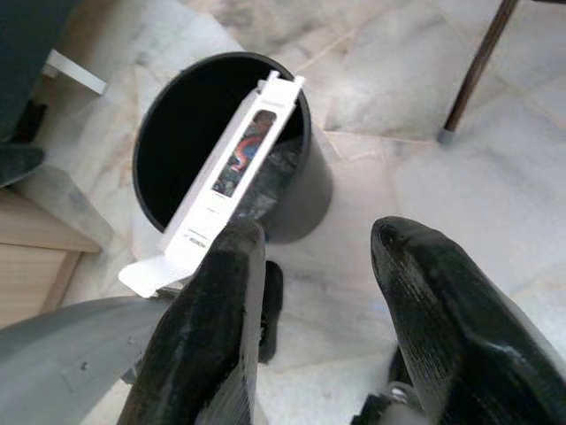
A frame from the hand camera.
depth from camera for the spot at (345, 176)
[a] 438 mm
[b] 746 mm
b
At what distance from the camera does the spot at (406, 181) appear?
[a] 461 mm
[b] 700 mm
b
the spot at (78, 244) or the spot at (434, 18) nearer to camera
[a] the spot at (434, 18)
[b] the spot at (78, 244)
a
I need to know which is nearer the camera, the spot at (395, 106) or the spot at (103, 204).
[a] the spot at (103, 204)
[b] the spot at (395, 106)
b
If you measured straight from the spot at (416, 150) to the spot at (434, 18) with a ruler, what would you get?
[a] 757 mm
[b] 284 mm
[c] 464 mm
[d] 174 mm
b
Depth reading at the spot at (416, 150)?
[a] 274 mm
[b] 439 mm
[c] 703 mm
c
Judging from the image, how far is the spot at (395, 106) from the spot at (345, 176)?
[a] 257 mm
[b] 176 mm
b
